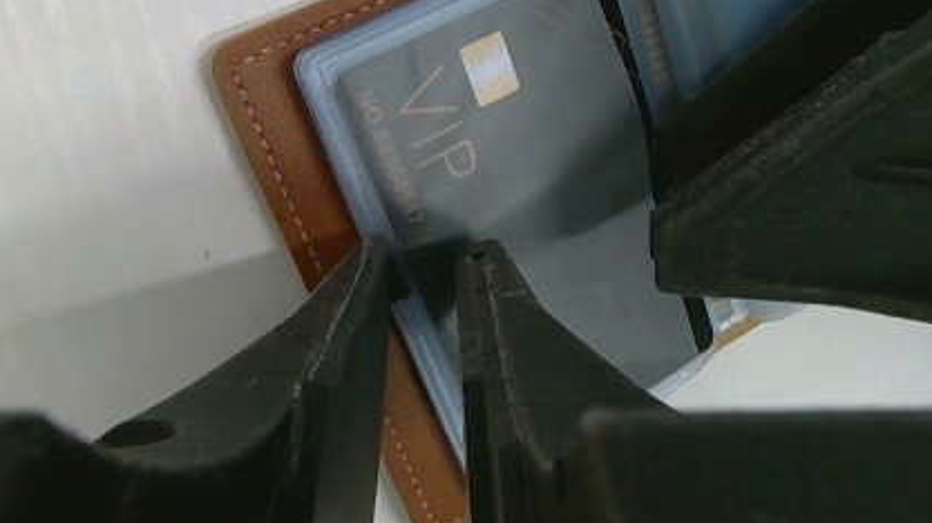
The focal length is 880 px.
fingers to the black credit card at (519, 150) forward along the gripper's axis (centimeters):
1.9
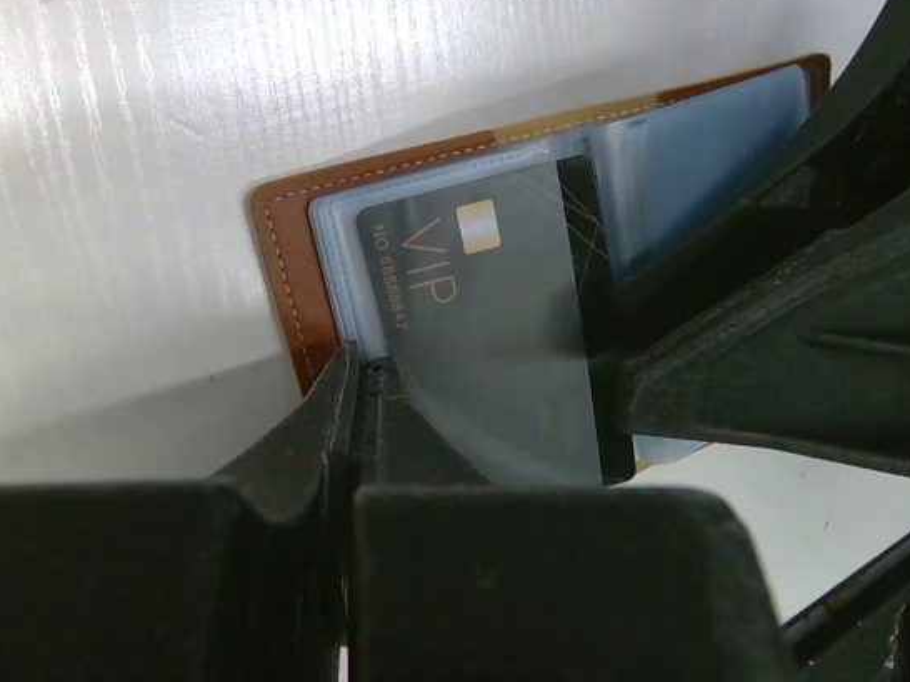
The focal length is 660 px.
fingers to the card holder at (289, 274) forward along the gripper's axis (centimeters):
1.3
